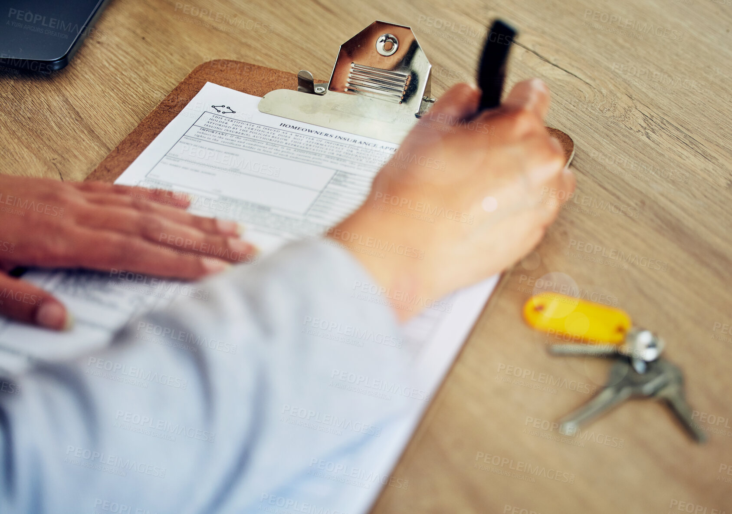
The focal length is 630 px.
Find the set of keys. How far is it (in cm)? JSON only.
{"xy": [615, 345], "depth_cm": 28.4}
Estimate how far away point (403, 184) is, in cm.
32.5
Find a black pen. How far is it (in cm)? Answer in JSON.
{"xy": [494, 64], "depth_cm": 34.4}
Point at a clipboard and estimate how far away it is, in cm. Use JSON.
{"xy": [341, 102], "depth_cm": 38.4}
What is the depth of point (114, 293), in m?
0.299
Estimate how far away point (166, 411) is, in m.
0.259
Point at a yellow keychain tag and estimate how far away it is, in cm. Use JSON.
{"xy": [577, 318], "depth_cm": 29.0}
